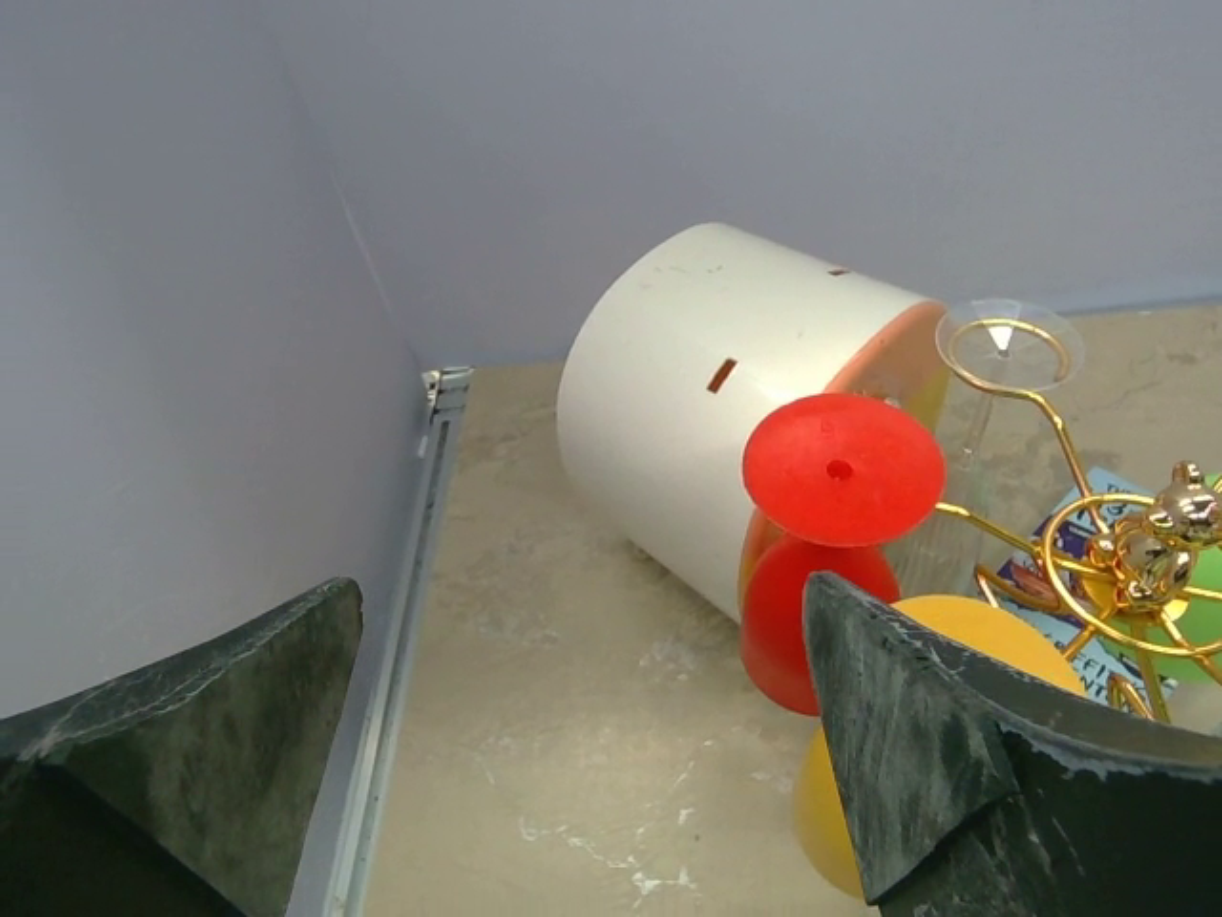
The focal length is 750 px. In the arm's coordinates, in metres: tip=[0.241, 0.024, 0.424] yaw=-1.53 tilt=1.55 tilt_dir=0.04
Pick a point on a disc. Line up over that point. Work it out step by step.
Disc: at (842, 469)
Where the gripper would land: below the picture
Error right in the picture ≈ 0.084 m
Error up in the picture ≈ 0.111 m
Picture right, in the arm's axes = (cos(yaw), sin(yaw)) = (cos(-1.53), sin(-1.53)) = (0.041, -0.999)
Picture up, in the arm's axes = (-sin(yaw), cos(yaw)) = (0.999, 0.041)
Move = error right × picture right + error up × picture up = 0.084 × (0.041, -0.999) + 0.111 × (0.999, 0.041) = (0.114, -0.079) m
Goal = tip + move = (0.241, 0.024) + (0.114, -0.079) = (0.355, -0.055) m
Distance to move = √(0.114² + (-0.079)²) = 0.139 m
Lined up already (within 0.02 m)? 0.139 ≥ 0.02, so no
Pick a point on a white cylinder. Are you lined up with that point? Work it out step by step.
White cylinder: at (728, 325)
Where the gripper would land: below the picture
Error right in the picture ≈ 0.054 m
Error up in the picture ≈ 0.266 m
Picture right, in the arm's axes = (cos(yaw), sin(yaw)) = (cos(-1.53), sin(-1.53)) = (0.041, -0.999)
Picture up, in the arm's axes = (-sin(yaw), cos(yaw)) = (0.999, 0.041)
Move = error right × picture right + error up × picture up = 0.054 × (0.041, -0.999) + 0.266 × (0.999, 0.041) = (0.268, -0.043) m
Goal = tip + move = (0.241, 0.024) + (0.268, -0.043) = (0.509, -0.019) m
Distance to move = √(0.268² + (-0.043)²) = 0.271 m
Lined up (within 0.02 m)? 0.271 ≥ 0.02, so no
